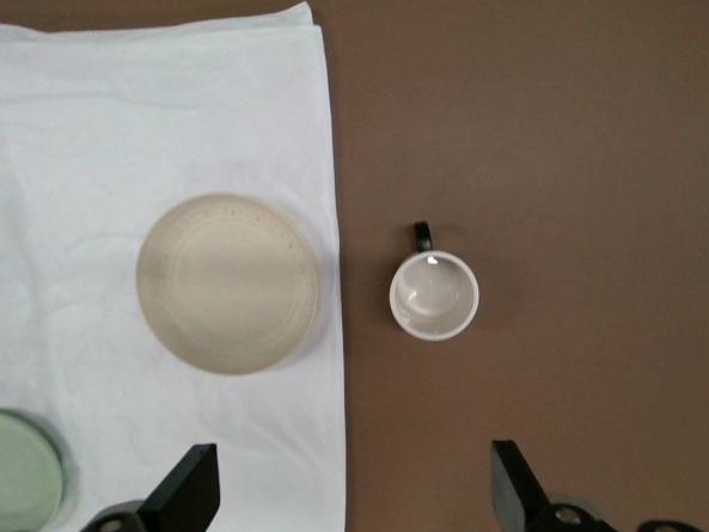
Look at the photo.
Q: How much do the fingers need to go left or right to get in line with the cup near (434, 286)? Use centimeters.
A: 7.5 right
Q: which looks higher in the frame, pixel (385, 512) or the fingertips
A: the fingertips
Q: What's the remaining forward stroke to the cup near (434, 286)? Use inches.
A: 16.0
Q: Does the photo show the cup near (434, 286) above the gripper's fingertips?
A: yes
